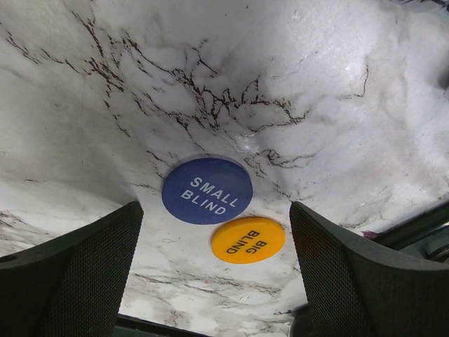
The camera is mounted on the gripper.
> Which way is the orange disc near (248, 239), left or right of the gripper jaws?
Right
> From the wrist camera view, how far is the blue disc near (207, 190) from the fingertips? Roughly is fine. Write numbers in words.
Eleven millimetres
